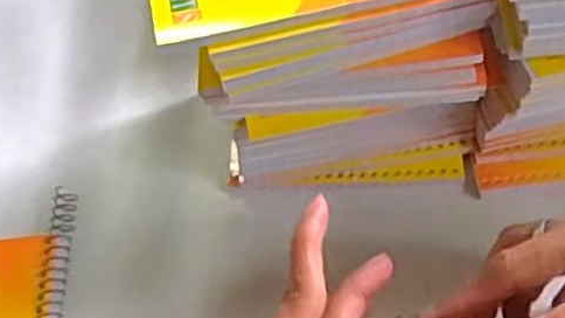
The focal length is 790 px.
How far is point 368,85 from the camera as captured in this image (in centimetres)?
37.1

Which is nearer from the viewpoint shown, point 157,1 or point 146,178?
point 157,1

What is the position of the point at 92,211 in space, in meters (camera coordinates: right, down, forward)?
(-0.105, 0.029, 0.452)

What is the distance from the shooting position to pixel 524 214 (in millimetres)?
418

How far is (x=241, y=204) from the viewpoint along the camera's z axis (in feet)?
1.465

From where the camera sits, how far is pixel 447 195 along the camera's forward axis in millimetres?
429

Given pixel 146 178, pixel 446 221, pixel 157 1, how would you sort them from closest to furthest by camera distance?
1. pixel 157 1
2. pixel 446 221
3. pixel 146 178

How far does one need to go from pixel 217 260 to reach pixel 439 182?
128mm

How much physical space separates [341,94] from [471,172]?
0.338 feet

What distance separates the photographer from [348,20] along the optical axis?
1.141 feet

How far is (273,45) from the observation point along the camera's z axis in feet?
1.152

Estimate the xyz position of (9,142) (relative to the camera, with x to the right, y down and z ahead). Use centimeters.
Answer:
(-16.3, -1.1, 48.9)

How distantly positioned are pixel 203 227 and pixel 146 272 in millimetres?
39

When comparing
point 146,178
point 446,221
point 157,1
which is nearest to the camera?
point 157,1

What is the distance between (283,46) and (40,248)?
7.23 inches

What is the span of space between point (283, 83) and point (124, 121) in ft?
0.519

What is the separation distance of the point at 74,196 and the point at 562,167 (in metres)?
0.271

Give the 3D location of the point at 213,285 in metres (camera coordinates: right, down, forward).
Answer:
(-0.036, 0.067, 0.428)

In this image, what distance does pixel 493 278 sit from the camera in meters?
0.317

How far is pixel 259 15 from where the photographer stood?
345 mm

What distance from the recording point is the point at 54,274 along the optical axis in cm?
43.1
